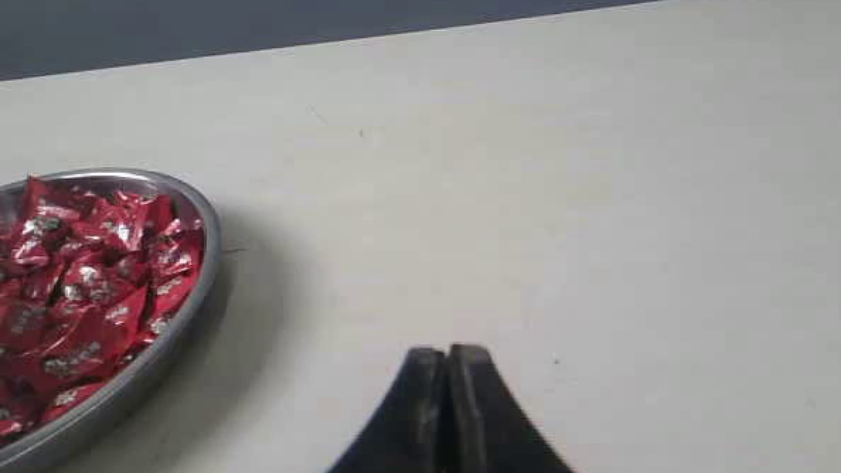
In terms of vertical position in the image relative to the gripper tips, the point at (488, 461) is further down.
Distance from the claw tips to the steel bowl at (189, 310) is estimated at 248 mm.
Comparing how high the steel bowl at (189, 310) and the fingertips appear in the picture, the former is higher.
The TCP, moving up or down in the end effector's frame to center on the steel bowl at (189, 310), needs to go 90 mm down.
